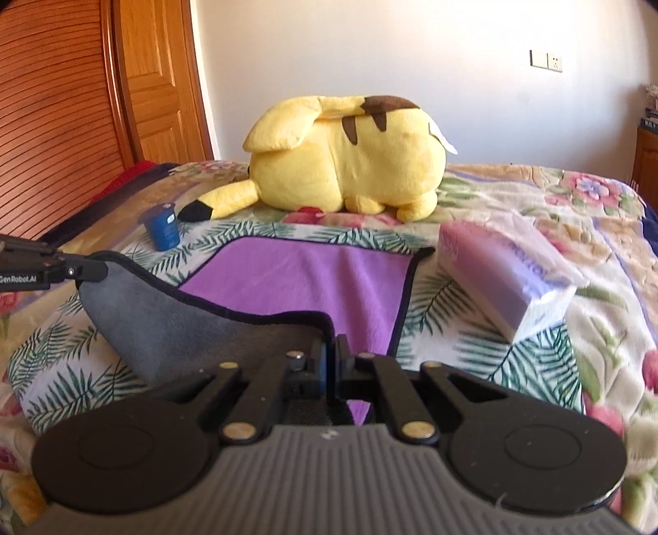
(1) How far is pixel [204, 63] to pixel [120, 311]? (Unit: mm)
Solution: Around 1942mm.
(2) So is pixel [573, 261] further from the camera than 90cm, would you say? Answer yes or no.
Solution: no
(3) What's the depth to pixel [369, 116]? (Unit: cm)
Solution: The depth is 49.3cm.
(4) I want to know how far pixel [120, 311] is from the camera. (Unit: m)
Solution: The depth is 0.196m.
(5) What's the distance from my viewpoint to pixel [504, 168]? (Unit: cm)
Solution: It's 64.8cm away.
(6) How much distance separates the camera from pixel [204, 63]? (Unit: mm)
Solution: Approximately 1464mm.
